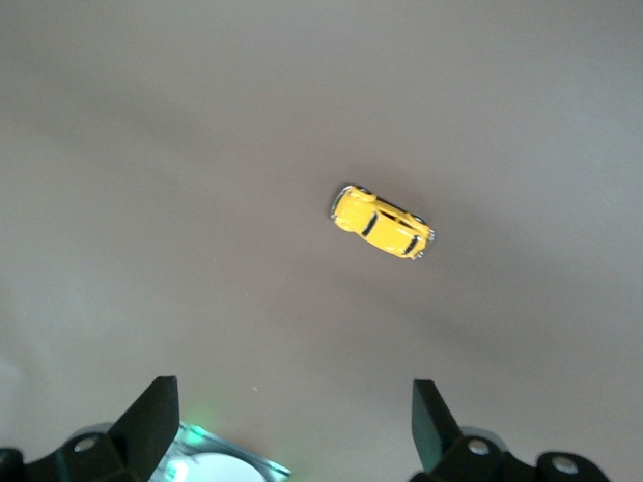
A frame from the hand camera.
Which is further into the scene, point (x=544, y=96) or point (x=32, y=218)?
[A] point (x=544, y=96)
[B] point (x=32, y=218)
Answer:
B
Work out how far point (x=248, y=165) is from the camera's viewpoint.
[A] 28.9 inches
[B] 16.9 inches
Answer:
B
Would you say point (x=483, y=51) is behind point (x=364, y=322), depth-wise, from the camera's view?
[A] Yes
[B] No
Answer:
B
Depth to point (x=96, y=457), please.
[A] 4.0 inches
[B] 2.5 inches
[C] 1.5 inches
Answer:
A
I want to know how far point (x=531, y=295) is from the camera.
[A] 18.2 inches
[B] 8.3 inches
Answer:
A
